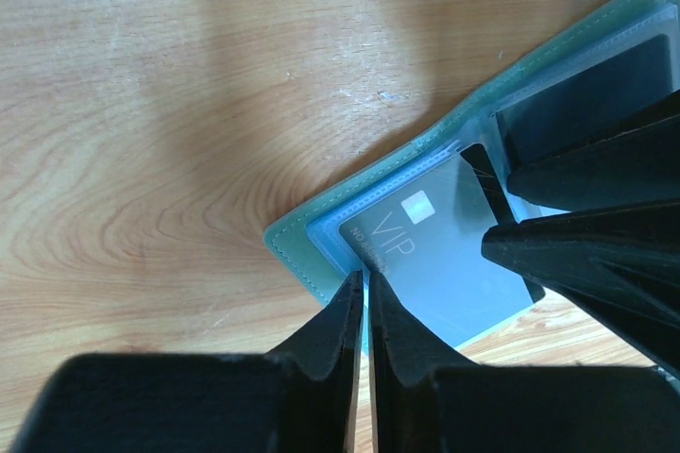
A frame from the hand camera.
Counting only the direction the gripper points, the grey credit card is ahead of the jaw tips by 8 mm.
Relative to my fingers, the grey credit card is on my right.
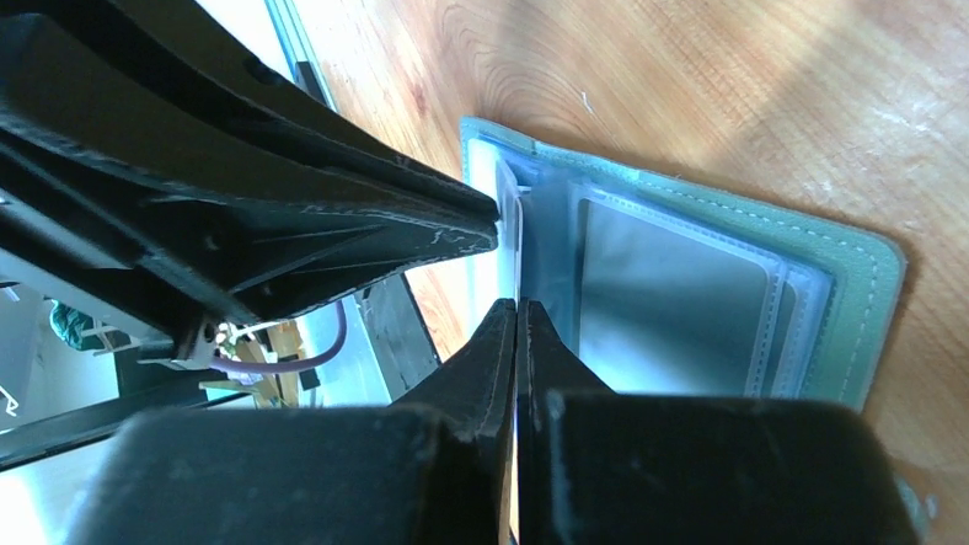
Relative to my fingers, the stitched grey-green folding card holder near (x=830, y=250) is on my right.
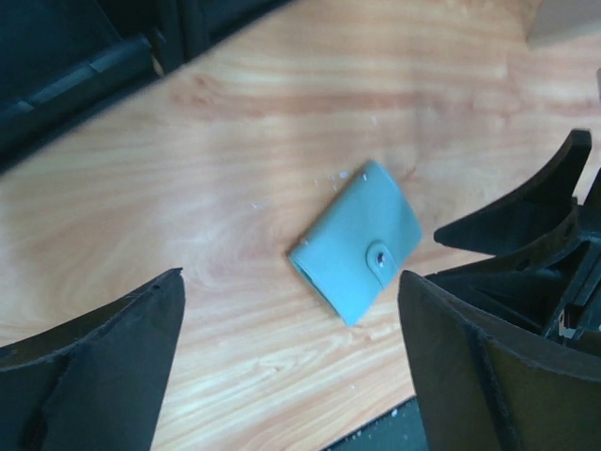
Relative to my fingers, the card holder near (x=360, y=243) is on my right.
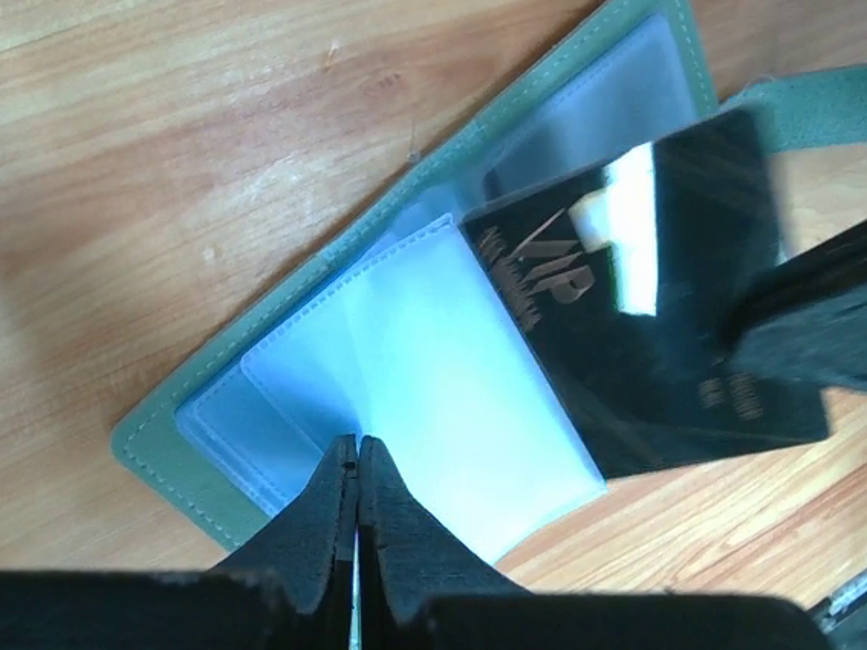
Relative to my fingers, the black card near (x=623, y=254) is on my right.
